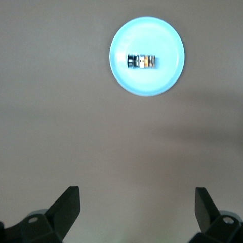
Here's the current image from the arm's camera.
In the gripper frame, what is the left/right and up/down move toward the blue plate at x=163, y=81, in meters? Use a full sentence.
The planar move that aligns the end effector with the blue plate at x=163, y=81 is 0.045m right and 0.140m up.
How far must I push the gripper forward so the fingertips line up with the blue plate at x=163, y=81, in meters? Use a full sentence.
Along the tool axis, the blue plate at x=163, y=81 sits beyond the tool tip by 0.357m.
